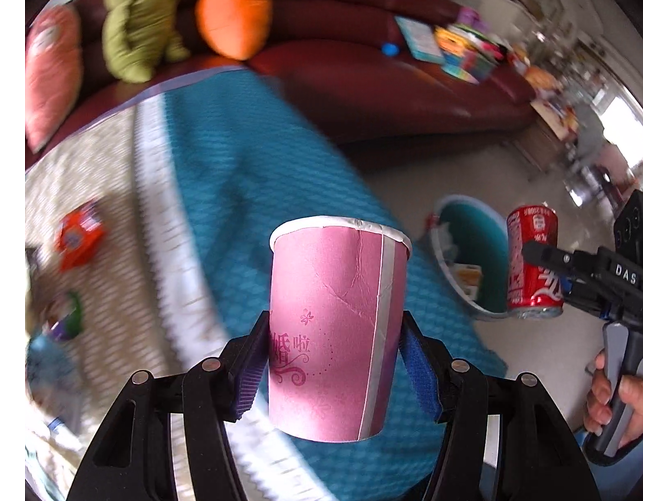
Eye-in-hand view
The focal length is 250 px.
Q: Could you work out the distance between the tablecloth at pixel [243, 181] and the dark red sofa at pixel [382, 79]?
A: 603 mm.
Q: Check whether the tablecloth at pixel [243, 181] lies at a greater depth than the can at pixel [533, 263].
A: Yes.
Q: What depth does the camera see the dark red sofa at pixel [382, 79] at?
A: 602 mm.
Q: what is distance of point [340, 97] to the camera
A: 534 mm.
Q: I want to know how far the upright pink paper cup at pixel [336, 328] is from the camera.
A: 85 mm.
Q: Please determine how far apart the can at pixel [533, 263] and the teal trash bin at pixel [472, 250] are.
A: 374 mm.
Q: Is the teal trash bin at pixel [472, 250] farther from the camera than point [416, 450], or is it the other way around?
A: The teal trash bin at pixel [472, 250].
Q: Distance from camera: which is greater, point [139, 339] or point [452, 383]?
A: Point [139, 339].
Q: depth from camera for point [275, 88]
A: 466 mm.
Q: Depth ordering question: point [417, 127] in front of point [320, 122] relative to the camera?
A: No.
